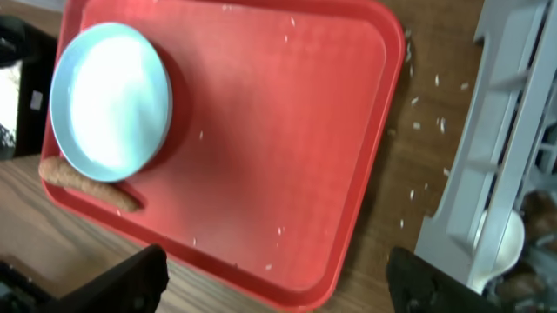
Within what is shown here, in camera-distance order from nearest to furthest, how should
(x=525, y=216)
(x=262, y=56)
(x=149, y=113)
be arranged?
(x=525, y=216)
(x=262, y=56)
(x=149, y=113)

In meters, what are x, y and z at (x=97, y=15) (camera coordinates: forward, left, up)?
(0.358, 0.229, 0.180)

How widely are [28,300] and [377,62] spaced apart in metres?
0.541

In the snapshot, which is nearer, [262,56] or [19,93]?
[262,56]

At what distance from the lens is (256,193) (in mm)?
297

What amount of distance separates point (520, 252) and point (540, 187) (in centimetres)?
5.2

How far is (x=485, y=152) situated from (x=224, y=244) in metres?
0.251

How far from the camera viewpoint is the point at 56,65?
1.192 ft

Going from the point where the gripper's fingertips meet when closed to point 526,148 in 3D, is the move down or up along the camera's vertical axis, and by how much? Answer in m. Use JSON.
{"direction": "up", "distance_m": 0.039}

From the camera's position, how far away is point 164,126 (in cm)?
31.4

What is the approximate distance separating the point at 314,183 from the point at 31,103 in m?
0.382

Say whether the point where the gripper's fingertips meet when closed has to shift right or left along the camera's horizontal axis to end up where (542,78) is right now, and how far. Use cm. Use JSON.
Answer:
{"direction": "right", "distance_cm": 13.4}

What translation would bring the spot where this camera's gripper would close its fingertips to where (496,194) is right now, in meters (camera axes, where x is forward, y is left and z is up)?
(0.053, -0.117, 0.014)

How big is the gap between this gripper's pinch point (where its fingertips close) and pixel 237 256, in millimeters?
228

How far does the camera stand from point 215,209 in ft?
1.023

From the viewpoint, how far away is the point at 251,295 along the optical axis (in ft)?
0.942

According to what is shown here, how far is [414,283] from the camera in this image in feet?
0.251

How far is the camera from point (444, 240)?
0.196m

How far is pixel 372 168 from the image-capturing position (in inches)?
10.32

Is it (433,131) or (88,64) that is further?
(88,64)

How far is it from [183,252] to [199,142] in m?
0.128

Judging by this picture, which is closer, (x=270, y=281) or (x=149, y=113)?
(x=270, y=281)

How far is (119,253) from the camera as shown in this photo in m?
0.360

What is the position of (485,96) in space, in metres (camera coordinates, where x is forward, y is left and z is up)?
(0.187, -0.141, 0.040)

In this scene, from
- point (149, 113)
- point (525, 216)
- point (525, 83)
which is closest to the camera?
point (525, 83)

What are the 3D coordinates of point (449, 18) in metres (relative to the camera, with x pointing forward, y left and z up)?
(0.240, -0.150, 0.118)

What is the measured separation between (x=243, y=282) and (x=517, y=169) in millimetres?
254
